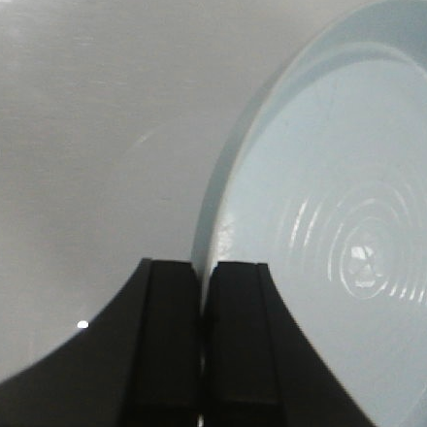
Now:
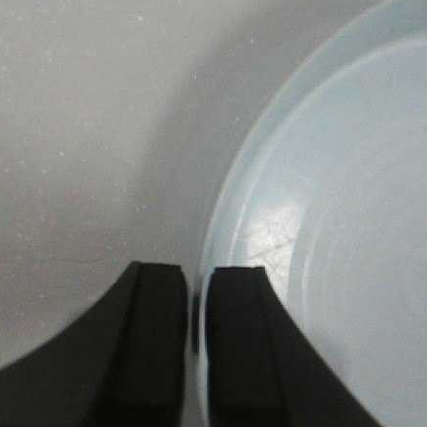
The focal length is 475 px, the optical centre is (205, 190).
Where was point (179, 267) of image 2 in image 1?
on the gripper
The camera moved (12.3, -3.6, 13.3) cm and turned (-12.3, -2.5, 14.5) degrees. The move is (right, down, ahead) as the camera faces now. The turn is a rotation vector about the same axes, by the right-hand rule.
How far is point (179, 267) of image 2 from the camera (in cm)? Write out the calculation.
In image 1: it moves with the camera, so can't triangulate
Depth by eye: about 11.1 cm
